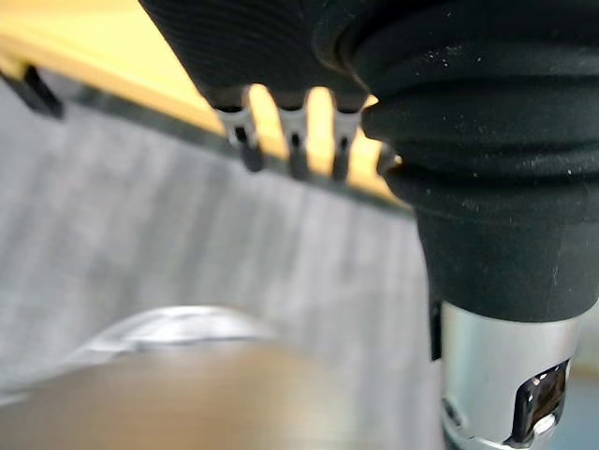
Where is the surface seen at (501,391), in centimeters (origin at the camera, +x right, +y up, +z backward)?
(5.8, -4.7, -8.6)

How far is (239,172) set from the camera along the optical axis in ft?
1.795

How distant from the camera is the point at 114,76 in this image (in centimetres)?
34.5

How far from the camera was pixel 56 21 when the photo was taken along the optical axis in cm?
32.0

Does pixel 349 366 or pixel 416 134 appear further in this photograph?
pixel 349 366

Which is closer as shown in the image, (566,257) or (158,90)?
(566,257)

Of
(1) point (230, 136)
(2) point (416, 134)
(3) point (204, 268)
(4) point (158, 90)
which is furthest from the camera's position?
(3) point (204, 268)

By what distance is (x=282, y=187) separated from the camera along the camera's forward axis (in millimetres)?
572

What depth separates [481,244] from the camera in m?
0.069

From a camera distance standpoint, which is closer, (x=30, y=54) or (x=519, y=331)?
(x=519, y=331)

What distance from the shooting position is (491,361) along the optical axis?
8.3 cm

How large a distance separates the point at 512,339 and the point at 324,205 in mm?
527

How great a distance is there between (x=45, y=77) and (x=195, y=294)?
43.3cm

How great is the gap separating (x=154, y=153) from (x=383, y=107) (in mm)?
535

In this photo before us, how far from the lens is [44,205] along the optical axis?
1.426 feet

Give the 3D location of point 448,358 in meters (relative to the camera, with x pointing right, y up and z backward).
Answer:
(0.047, -0.041, -0.095)

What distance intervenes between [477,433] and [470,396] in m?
0.019

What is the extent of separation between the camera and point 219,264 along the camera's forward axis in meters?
0.503

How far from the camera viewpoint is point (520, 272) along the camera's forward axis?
6.8 cm

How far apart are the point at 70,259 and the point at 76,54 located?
0.283 metres

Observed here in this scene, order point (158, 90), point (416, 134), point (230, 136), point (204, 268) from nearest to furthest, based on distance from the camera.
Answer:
point (416, 134) → point (230, 136) → point (158, 90) → point (204, 268)

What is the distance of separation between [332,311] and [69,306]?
42.7cm

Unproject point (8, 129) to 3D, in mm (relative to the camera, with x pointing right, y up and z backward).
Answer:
(-465, 163, -435)
